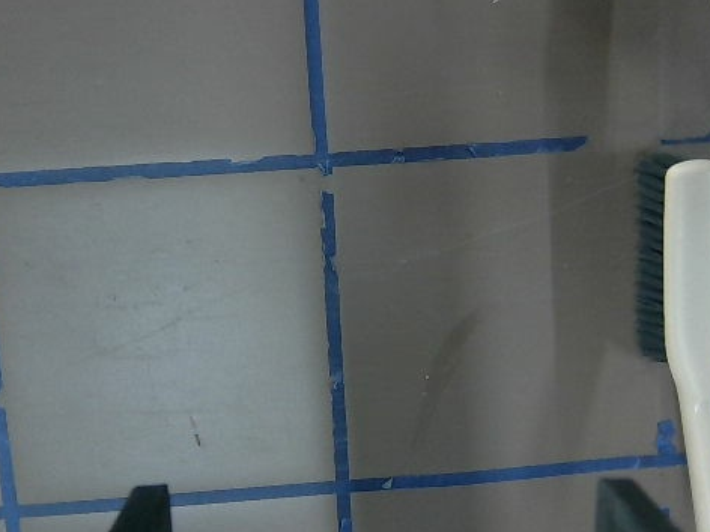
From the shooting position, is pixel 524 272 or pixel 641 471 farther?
pixel 641 471

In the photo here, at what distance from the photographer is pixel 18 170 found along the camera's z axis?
1.505 feet

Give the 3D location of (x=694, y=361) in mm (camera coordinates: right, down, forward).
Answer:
(222, 62, 470)

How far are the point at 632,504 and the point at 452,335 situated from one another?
0.379 m

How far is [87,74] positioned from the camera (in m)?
0.450

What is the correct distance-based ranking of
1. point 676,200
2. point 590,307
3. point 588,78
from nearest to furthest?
1. point 676,200
2. point 588,78
3. point 590,307

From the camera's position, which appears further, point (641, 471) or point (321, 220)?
point (641, 471)

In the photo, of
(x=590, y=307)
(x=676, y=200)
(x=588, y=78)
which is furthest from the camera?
(x=590, y=307)

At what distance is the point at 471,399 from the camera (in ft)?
1.693

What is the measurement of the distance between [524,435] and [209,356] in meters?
0.236

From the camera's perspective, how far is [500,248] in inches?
19.54

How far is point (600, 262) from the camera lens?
1.653ft

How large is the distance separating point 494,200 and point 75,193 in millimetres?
284

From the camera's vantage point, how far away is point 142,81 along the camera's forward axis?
1.489ft

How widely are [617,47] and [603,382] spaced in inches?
9.30

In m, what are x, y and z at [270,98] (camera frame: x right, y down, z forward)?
(-0.056, -0.111, 0.463)

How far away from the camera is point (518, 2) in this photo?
46.3 cm

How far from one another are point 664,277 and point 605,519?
0.412 meters

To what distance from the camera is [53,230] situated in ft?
1.536

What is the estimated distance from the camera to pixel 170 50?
0.451 metres

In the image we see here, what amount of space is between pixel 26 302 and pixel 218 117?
0.183 meters

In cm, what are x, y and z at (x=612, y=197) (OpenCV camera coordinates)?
(17.9, -4.8, 49.5)

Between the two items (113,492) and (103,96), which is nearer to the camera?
(103,96)
